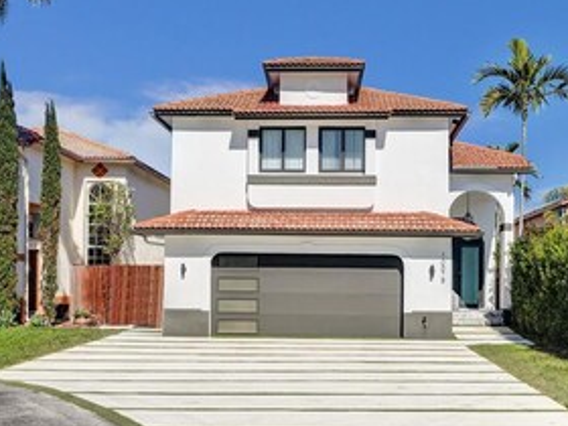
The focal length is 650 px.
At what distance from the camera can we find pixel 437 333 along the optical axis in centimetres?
1733

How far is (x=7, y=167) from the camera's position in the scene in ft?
66.4

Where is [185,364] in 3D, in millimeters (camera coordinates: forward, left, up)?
(12681, 1928, -3002)

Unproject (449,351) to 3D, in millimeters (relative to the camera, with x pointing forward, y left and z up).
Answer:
(14586, -3838, -3224)

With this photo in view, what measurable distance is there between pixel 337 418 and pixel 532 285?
11.0 m

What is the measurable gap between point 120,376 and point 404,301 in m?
8.94

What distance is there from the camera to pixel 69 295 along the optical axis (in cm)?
2232

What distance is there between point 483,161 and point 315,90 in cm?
692

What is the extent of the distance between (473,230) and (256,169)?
658 centimetres

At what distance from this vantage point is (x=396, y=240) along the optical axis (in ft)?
58.4

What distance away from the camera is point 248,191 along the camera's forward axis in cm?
1963

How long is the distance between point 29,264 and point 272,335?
9.39 metres

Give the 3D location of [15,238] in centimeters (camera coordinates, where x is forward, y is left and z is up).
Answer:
(2025, 816, -83)

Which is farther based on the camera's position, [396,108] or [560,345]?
[396,108]

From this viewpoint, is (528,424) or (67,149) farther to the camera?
(67,149)

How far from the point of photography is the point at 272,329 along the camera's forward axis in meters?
17.9

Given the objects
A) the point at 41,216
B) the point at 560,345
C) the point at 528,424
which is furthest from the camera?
the point at 41,216

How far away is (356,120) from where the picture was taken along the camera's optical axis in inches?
762

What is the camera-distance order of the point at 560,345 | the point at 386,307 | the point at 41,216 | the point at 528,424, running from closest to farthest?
1. the point at 528,424
2. the point at 560,345
3. the point at 386,307
4. the point at 41,216

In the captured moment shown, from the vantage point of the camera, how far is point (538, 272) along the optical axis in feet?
53.3

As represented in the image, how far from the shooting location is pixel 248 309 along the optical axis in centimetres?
1808

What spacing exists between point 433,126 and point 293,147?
167 inches

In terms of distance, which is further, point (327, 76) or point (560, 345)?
point (327, 76)
